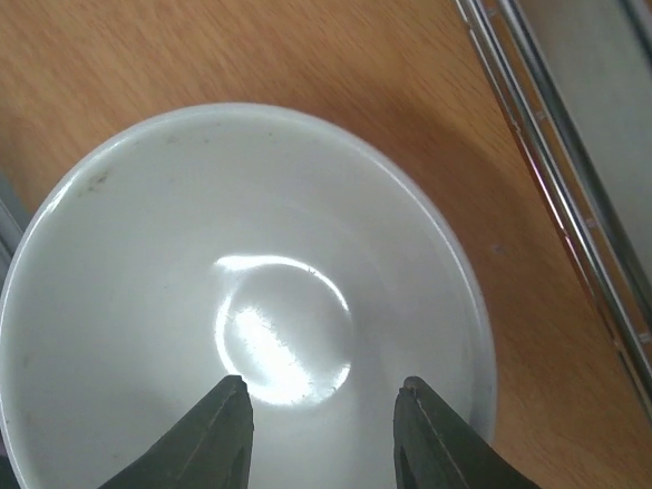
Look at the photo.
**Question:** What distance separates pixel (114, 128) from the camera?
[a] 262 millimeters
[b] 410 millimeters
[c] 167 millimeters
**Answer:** c

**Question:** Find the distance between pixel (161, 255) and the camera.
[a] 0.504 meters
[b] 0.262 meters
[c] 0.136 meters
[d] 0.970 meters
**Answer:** c

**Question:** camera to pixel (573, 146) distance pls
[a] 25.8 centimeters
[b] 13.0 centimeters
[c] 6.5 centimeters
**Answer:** b

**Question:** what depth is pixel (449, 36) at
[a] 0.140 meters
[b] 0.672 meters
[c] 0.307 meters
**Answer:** a

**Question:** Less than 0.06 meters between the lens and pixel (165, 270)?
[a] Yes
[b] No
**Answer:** b

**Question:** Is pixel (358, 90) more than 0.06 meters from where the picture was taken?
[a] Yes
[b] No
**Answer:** a

